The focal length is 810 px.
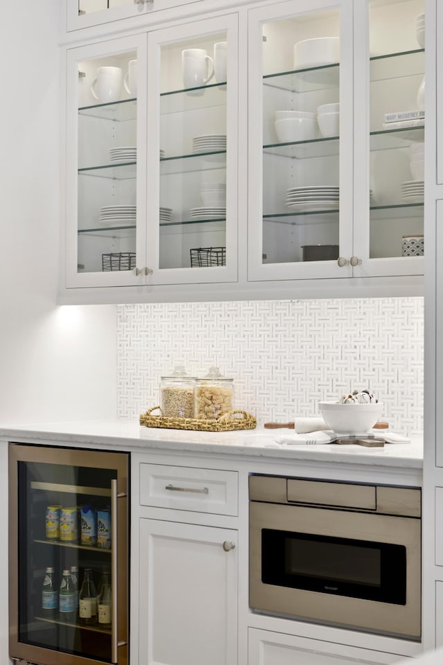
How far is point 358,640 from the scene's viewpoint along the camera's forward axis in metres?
2.26

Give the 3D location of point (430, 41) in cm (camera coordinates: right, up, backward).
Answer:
(57, 79, -219)

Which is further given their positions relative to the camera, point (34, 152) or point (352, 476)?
point (34, 152)

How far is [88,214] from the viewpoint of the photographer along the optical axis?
3.21m

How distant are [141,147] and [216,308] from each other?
2.27 ft

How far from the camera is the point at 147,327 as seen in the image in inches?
135

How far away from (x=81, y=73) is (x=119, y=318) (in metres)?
1.02

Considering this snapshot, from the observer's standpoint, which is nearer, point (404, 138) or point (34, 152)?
point (404, 138)

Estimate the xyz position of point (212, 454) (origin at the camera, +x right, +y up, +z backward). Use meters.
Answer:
(-0.03, -0.38, -2.53)

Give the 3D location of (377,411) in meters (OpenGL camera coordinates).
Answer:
(0.49, -0.25, -2.53)

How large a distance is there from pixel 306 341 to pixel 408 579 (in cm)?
106

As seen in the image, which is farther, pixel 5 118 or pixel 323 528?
pixel 5 118

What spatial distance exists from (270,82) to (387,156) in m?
0.52

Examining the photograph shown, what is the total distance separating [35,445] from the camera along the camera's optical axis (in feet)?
9.75

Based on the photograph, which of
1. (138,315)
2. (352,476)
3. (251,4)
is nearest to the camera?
(352,476)

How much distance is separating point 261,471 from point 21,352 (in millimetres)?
1134

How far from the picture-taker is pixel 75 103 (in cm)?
323

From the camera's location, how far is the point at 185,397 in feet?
10.2

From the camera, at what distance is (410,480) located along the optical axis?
2207mm

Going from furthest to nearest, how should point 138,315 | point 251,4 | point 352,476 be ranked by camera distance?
point 138,315
point 251,4
point 352,476

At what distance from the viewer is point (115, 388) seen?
11.5 ft

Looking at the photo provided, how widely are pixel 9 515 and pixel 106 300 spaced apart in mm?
879

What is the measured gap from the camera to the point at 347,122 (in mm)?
2574
